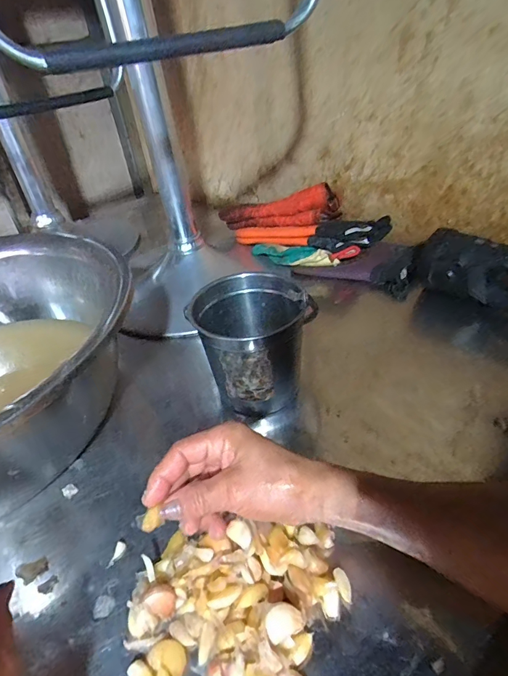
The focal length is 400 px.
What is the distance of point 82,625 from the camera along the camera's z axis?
13.22 inches

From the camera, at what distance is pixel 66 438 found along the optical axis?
0.470 metres

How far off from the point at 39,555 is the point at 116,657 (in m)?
0.127

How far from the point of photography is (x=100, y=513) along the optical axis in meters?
0.413

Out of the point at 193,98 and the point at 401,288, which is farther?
the point at 193,98

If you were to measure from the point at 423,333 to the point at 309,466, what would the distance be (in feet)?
1.532

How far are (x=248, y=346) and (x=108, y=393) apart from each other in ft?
0.699

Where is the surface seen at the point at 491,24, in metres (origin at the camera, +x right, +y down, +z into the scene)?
(0.309, -0.408, 0.518)

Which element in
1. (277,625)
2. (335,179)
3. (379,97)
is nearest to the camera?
(277,625)

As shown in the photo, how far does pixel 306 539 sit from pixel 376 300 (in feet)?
1.525

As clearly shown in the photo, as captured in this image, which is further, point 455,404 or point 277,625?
point 455,404

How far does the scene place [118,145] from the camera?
48.57 inches

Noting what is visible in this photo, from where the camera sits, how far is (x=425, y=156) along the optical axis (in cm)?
65.5

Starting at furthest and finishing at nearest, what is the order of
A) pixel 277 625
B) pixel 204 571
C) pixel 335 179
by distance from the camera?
pixel 335 179, pixel 204 571, pixel 277 625

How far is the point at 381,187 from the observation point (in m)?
0.739

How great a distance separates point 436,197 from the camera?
684mm

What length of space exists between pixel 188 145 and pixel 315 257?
22.47 inches

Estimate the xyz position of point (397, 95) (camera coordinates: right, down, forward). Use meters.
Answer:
(0.230, -0.387, 0.635)

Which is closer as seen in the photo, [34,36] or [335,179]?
[335,179]

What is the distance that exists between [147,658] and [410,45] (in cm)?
79.7

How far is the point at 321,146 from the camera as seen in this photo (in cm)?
78.7

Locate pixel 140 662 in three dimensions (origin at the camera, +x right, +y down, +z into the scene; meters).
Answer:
(-0.087, 0.248, 0.305)

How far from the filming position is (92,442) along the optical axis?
1.621ft
